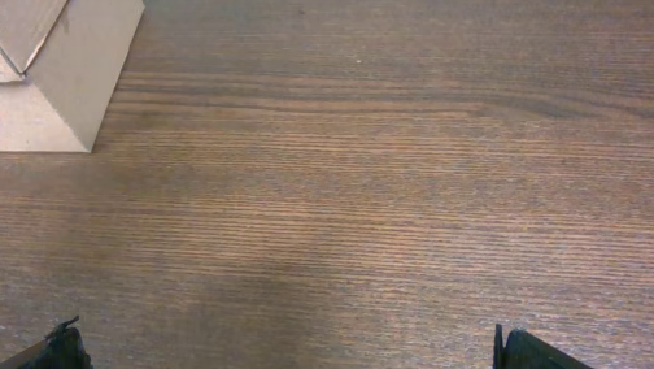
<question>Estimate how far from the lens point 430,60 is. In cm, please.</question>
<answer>roughly 27.6 centimetres</answer>
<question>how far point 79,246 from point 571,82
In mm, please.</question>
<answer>roughly 295 millimetres</answer>
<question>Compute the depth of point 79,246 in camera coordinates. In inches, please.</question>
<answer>roughly 8.1 inches</answer>
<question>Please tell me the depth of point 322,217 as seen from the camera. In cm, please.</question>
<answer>roughly 21.6 centimetres</answer>
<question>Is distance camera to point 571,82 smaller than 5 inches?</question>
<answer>no</answer>
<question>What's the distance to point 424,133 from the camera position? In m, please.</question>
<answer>roughly 0.245 metres</answer>
